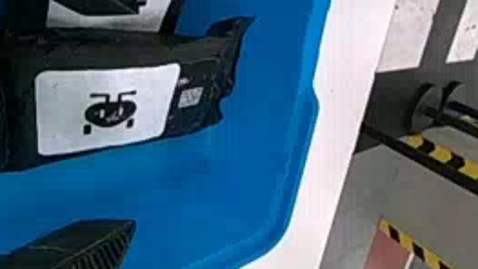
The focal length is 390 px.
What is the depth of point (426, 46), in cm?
210.5
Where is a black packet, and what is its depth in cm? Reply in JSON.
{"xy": [88, 91], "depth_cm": 17.1}
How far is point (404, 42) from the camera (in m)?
1.933
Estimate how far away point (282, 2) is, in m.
0.234
